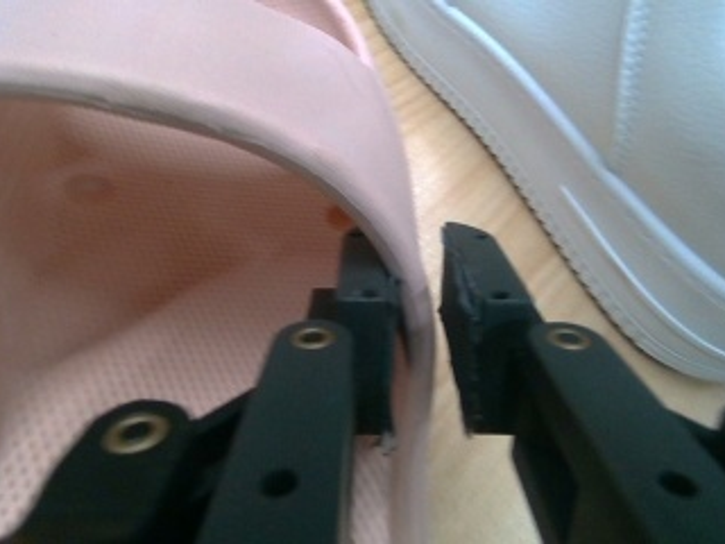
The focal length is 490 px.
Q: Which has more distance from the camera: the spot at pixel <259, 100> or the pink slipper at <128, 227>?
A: The pink slipper at <128, 227>.
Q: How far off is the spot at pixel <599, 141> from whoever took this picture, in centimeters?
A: 13.7 cm.
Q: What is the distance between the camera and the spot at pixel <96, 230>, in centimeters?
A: 12.1 cm.
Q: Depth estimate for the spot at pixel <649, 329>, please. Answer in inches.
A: 5.7 in.
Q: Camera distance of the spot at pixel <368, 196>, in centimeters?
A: 7.6 cm.
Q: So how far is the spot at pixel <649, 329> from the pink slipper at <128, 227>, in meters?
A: 0.150 m.
